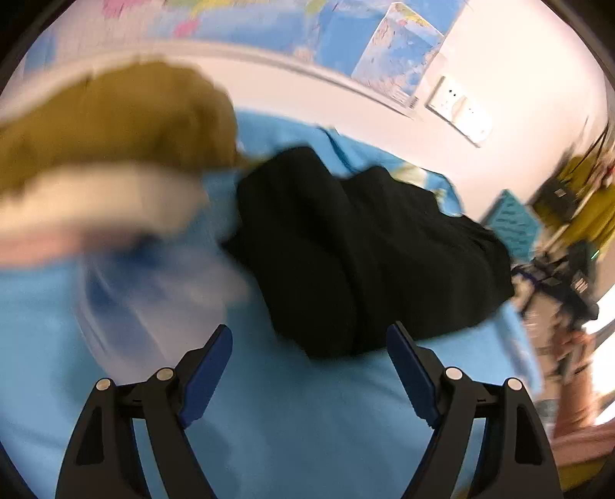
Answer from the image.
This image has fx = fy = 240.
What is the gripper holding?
Nothing

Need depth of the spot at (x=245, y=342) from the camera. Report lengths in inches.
6.5 inches

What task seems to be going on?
Handling or folding a dark garment

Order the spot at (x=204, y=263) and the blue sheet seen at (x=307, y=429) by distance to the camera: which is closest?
The blue sheet seen at (x=307, y=429)

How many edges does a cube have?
A cube has 12 edges.

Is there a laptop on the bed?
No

